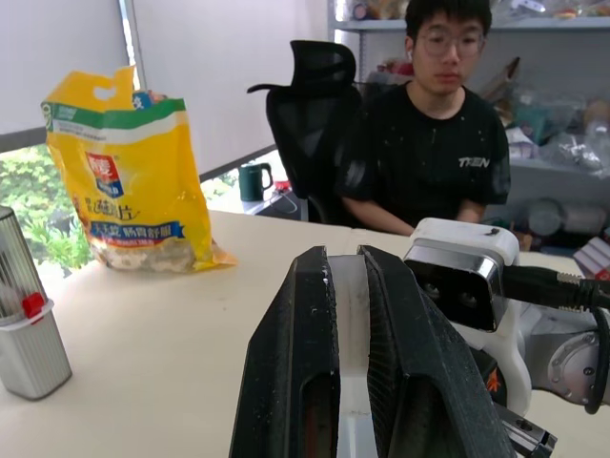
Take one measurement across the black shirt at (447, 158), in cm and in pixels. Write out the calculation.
Real size ≈ 43.9 cm
Edges: (344, 151), (508, 163)
Size in pixels = √((508 - 344)² + (163 - 151)²) = 164 px
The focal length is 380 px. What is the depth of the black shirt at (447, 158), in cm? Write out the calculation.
Distance from the camera = focal length · real size / size in pixels = 380 · 43.9 / 164 = 101.7 cm
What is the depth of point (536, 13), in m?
1.183
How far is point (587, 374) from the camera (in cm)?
22.4
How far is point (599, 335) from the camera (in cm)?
21.6
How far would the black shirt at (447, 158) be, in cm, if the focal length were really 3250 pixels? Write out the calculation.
Distance from the camera = focal length · real size / size in pixels = 3250 · 43.9 / 164 = 870.0 cm
